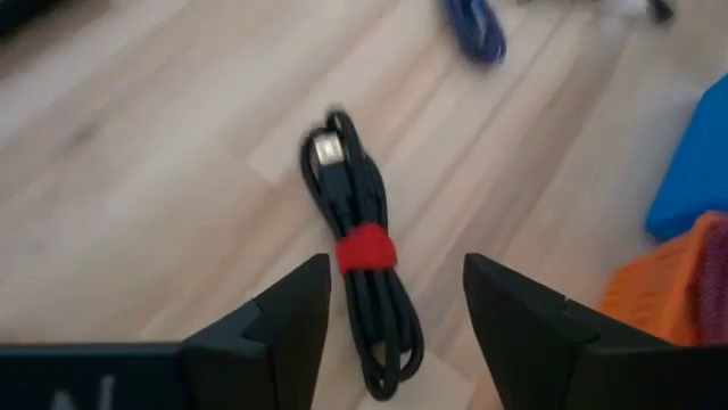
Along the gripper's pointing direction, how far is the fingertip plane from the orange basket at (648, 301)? 36 millimetres
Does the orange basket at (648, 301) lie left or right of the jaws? Right
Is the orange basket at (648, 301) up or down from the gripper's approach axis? Down
